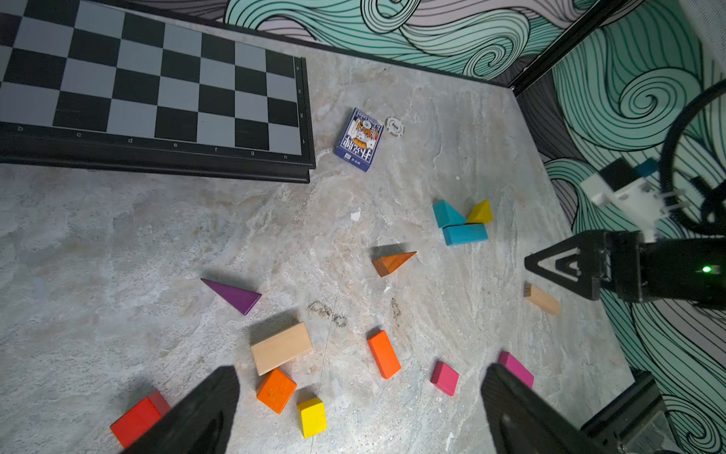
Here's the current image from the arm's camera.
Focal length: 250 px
Query: How far does the purple wedge at (234, 296) sit to either side of the jaws, in centimetres?
Result: left 13.0
Query: What's the depth of the purple wedge at (234, 296) in this frame, in centimetres? Number only.
Result: 26.7
